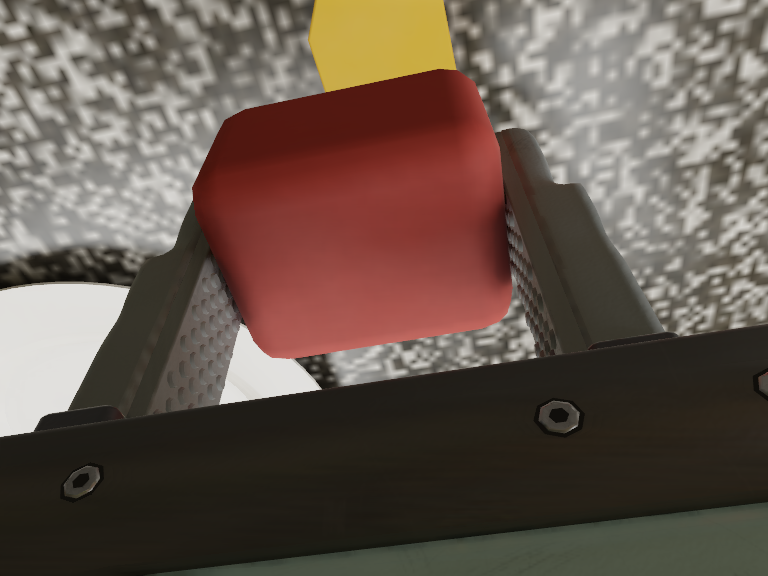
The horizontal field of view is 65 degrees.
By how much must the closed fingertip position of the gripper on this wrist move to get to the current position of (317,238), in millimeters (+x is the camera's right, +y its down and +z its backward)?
(-8, 14, 35)

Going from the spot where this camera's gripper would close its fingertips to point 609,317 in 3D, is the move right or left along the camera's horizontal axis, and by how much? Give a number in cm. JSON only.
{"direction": "right", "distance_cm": 3.6}

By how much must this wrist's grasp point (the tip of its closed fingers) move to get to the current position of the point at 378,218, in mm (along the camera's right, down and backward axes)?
(3, 11, 38)

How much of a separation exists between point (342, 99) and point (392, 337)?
0.168 feet

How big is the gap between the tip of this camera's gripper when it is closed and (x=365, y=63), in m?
0.094

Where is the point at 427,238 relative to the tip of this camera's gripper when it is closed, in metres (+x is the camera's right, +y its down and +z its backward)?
(0.013, 0.014, 0.035)

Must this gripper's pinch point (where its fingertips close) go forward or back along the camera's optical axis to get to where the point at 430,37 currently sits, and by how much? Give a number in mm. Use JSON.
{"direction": "forward", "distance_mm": 68}

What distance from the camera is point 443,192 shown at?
110 mm

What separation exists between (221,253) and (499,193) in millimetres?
55

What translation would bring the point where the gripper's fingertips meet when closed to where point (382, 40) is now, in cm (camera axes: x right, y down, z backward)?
(0.4, -6.6, -6.8)

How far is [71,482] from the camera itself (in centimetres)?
6.5

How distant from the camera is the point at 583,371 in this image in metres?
0.063

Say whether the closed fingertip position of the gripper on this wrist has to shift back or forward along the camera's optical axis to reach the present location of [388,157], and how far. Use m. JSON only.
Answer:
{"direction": "back", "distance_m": 0.043}

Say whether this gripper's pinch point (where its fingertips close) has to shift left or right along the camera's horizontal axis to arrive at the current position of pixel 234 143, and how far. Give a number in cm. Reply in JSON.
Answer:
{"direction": "left", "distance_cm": 2.5}

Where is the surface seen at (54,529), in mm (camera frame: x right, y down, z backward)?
(-33, 24, -61)

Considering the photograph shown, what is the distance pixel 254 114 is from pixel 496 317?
6.8cm

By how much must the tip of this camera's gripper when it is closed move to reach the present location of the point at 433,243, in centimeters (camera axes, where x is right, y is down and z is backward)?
(1.4, 1.5, 3.4)

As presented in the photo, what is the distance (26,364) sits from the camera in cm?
37.3

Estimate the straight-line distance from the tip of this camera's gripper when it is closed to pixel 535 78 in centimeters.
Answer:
16.0

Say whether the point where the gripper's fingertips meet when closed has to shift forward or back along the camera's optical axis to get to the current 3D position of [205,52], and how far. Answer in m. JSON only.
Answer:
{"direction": "forward", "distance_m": 0.114}
